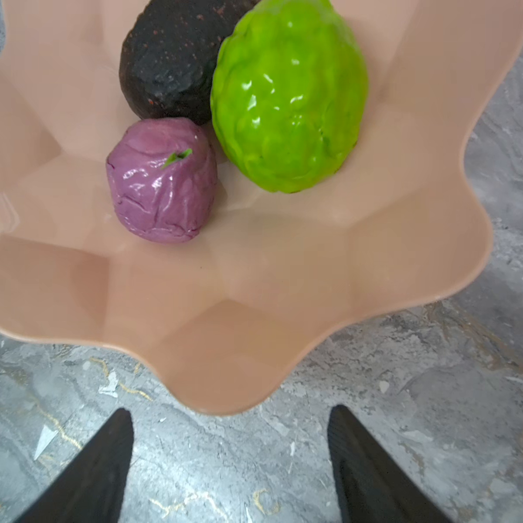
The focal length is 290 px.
Which side should I shove the purple ball near <162, 160> from, right or left, so it slides out of the frame across the closer side edge? right
If the bright green bumpy ball near <290, 79> and the purple ball near <162, 160> swapped places, would the bright green bumpy ball near <290, 79> end up farther left in the picture? yes
Viewed upside down, would the purple ball near <162, 160> look higher in the photo than the bright green bumpy ball near <290, 79>? yes
If the photo is trimmed a little at a time from the top, which of the bright green bumpy ball near <290, 79> or the purple ball near <162, 160> gets cut off first? the bright green bumpy ball
